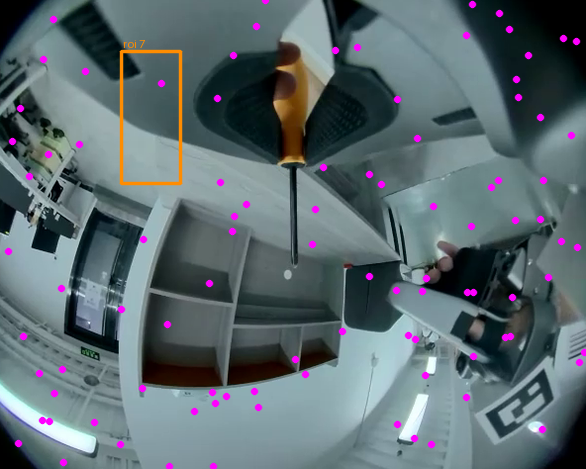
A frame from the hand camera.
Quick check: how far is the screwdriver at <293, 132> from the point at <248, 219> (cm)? 40.9
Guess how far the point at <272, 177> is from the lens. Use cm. 28.9
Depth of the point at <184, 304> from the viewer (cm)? 41.4
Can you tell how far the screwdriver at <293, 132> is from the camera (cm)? 9.8
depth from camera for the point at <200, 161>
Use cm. 25.3
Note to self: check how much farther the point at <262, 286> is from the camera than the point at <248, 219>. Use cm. 16.7
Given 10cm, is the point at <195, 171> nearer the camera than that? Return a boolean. False
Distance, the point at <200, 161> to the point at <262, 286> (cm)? 55.0
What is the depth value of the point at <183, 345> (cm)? 36.7
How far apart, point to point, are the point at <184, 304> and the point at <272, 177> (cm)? 50.3
